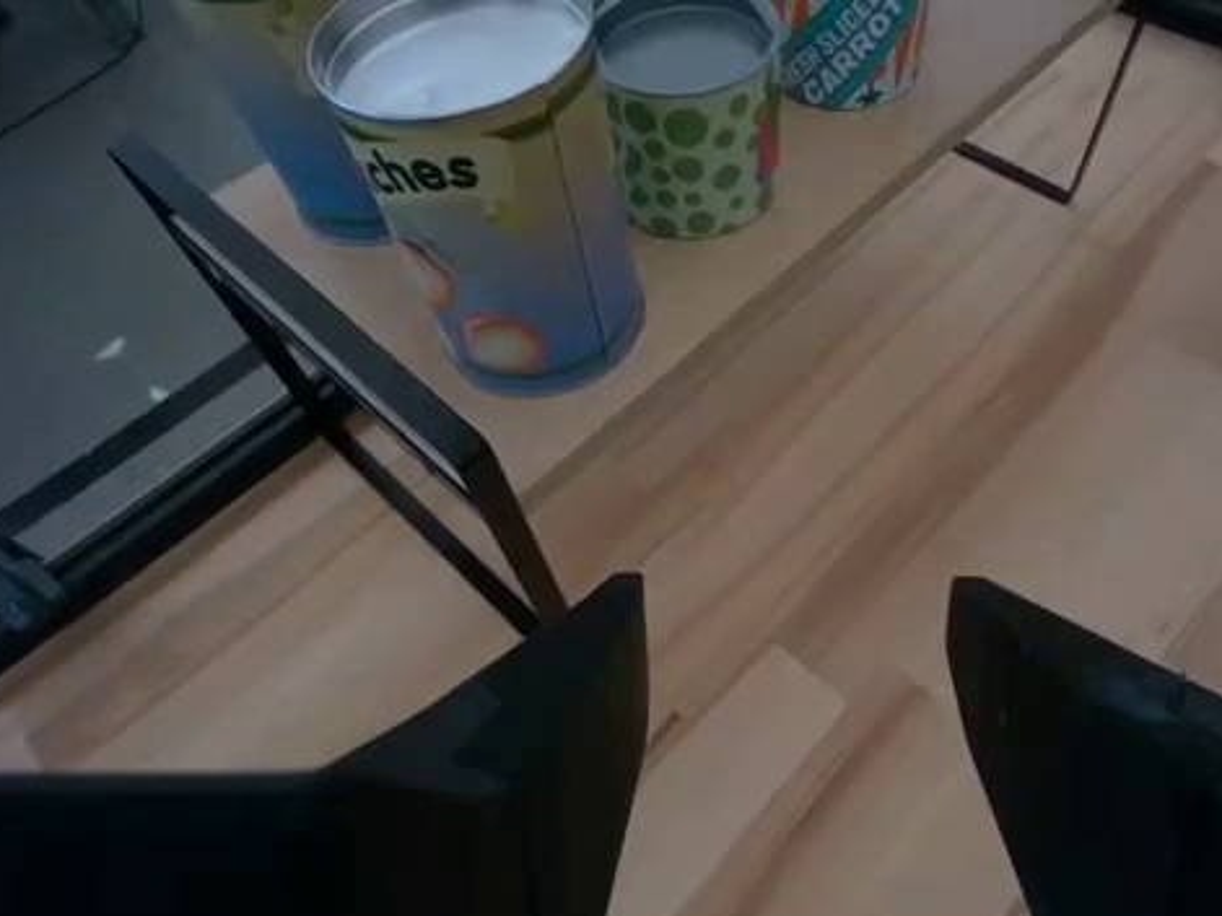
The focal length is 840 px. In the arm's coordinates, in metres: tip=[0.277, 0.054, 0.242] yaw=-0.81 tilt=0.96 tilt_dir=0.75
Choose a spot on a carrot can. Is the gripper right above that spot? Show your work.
Carrot can: pixel (852, 37)
Where the gripper would land: (761, 911)
Gap right in the image ≈ 0.033 m
Gap up in the image ≈ 0.257 m
Image right, in the arm's axes = (cos(yaw), sin(yaw)) = (cos(-0.81), sin(-0.81)) = (0.689, -0.724)
Image up, in the arm's axes = (-sin(yaw), cos(yaw)) = (0.724, 0.689)
Move = gap right * image right + gap up * image up = 0.033 * (0.689, -0.724) + 0.257 * (0.724, 0.689) = (0.209, 0.153) m
Goal = tip + move = (0.277, 0.054) + (0.209, 0.153) = (0.486, 0.207) m
Length of the move = sqrt(0.209^2 + 0.153^2) = 0.259 m
Lined up (within 0.02 m)? 0.259 >= 0.02, so no
